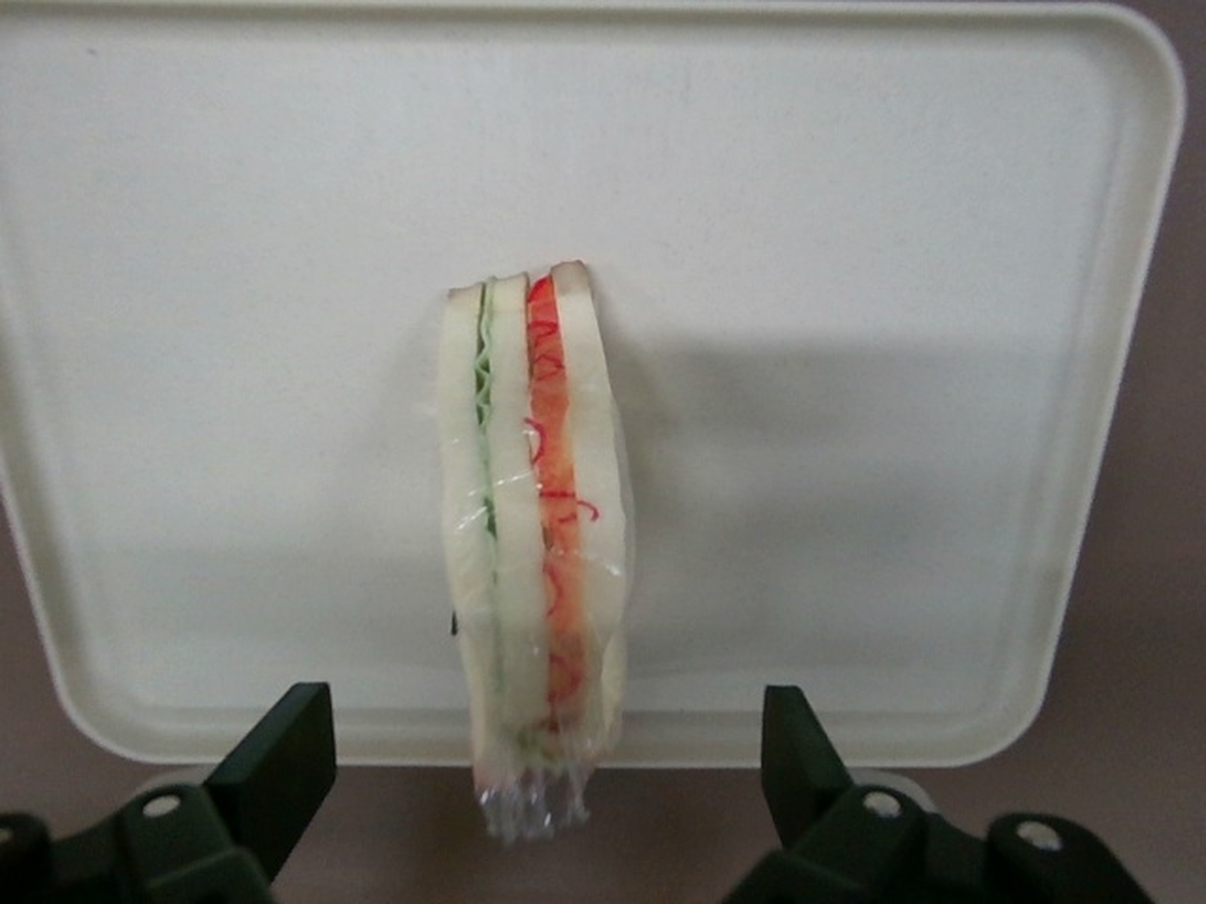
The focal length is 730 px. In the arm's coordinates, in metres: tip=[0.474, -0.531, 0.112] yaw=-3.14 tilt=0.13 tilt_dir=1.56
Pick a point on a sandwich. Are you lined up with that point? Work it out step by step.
Sandwich: pixel (530, 547)
Spot straight below the gripper: (559, 647)
Offset right in the picture ≈ -0.008 m
Offset up in the picture ≈ 0.021 m
Picture right, in the arm's axes = (cos(yaw), sin(yaw)) = (cos(-3.14), sin(-3.14)) = (-1.000, -0.002)
Picture up, in the arm's axes = (-sin(yaw), cos(yaw)) = (0.002, -1.000)
Move = offset right × picture right + offset up × picture up = -0.008 × (-1.000, -0.002) + 0.021 × (0.002, -1.000) = (0.008, -0.021) m
Goal = tip + move = (0.474, -0.531) + (0.008, -0.021) = (0.482, -0.552) m
Distance to move = √(0.008² + (-0.021)²) = 0.022 m
Lined up (within 0.02 m)? 0.022 ≥ 0.02, so no
